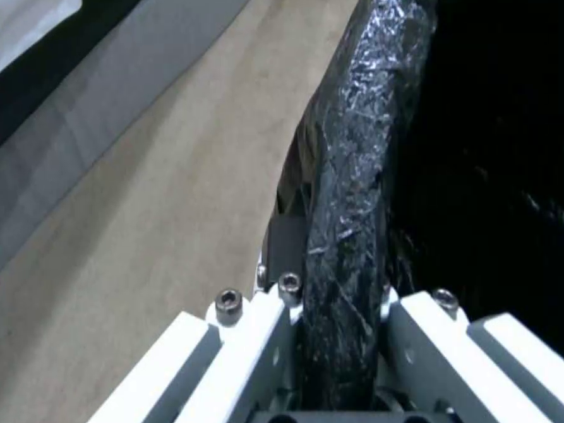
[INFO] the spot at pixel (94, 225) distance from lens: 622 mm.
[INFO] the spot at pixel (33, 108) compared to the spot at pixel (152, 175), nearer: The spot at pixel (33, 108).
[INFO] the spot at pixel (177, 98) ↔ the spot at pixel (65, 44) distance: 302 mm.
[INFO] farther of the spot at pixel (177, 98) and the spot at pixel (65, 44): The spot at pixel (177, 98).
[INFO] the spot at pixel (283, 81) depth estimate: 849 mm.
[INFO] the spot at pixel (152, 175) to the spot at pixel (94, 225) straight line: 137 mm.
